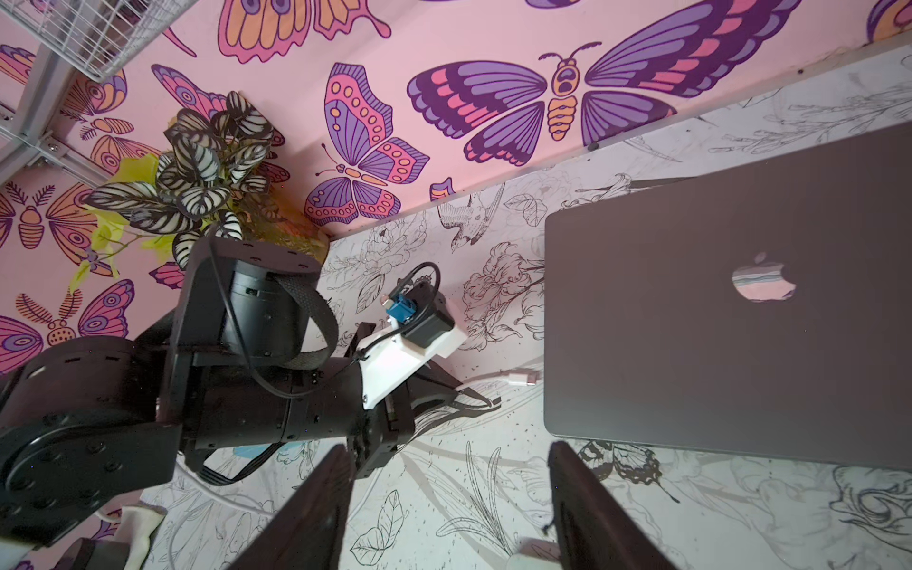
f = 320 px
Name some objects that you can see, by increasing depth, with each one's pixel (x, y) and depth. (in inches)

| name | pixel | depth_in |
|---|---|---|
| gray laptop | [762, 308] | 8.6 |
| white charging cable | [511, 378] | 11.9 |

